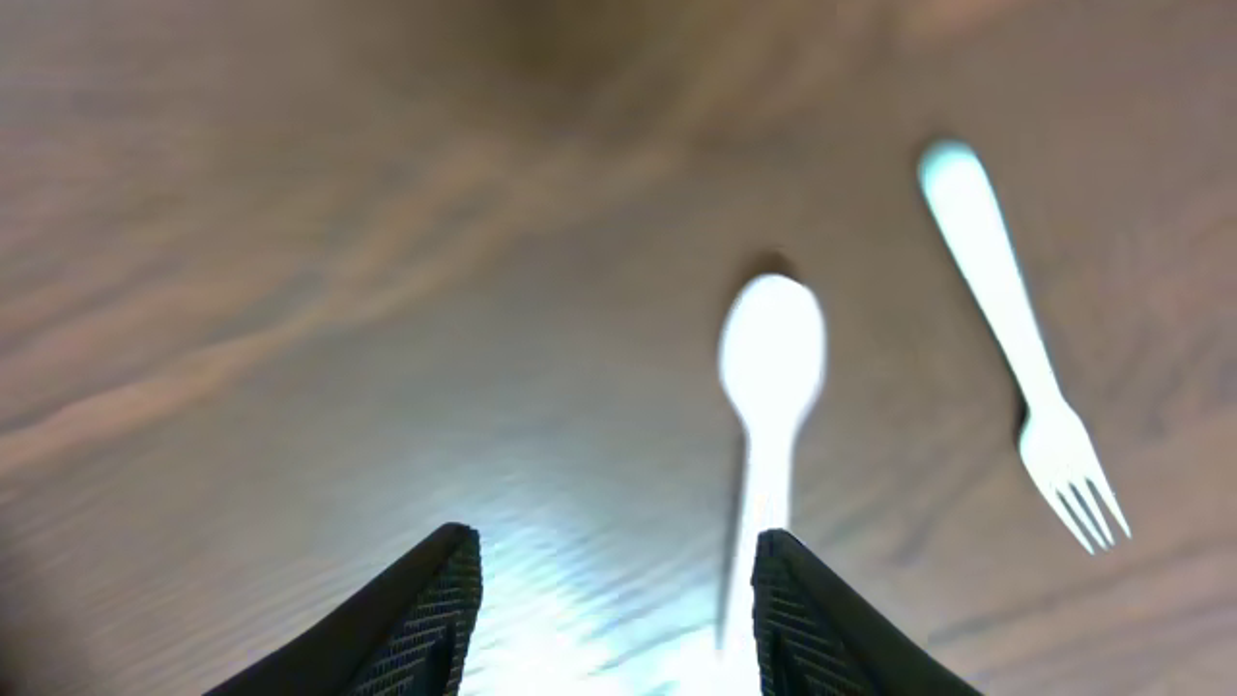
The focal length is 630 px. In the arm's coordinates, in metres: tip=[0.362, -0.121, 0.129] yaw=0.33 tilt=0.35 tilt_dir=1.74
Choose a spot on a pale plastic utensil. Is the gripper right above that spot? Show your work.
Pale plastic utensil: at (1054, 445)
Spot straight below the gripper: (592, 408)
Gap right in the picture ≈ 0.177 m
Gap up in the picture ≈ -0.014 m
Picture right, in the arm's axes = (cos(yaw), sin(yaw)) = (cos(0.33), sin(0.33)) = (0.946, 0.324)
Picture up, in the arm's axes = (-sin(yaw), cos(yaw)) = (-0.324, 0.946)
Move = gap right × picture right + gap up × picture up = 0.177 × (0.946, 0.324) + (-0.014) × (-0.324, 0.946) = (0.172, 0.044) m
New position = tip + move = (0.362, -0.121) + (0.172, 0.044) = (0.534, -0.077) m
Length of the move = √(0.172² + 0.044²) = 0.178 m
Lined up (within 0.02 m)? 0.178 ≥ 0.02, so no
